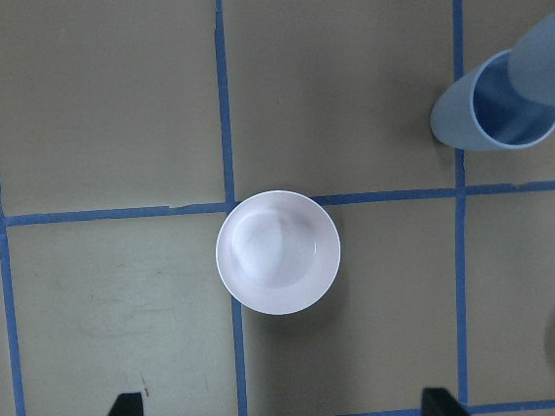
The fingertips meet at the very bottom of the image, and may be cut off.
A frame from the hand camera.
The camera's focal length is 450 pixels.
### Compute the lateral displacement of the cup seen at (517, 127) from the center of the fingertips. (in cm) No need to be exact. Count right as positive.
23

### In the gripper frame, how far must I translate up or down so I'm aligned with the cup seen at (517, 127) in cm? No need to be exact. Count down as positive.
-13

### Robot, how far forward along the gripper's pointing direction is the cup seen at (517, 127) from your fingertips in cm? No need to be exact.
27

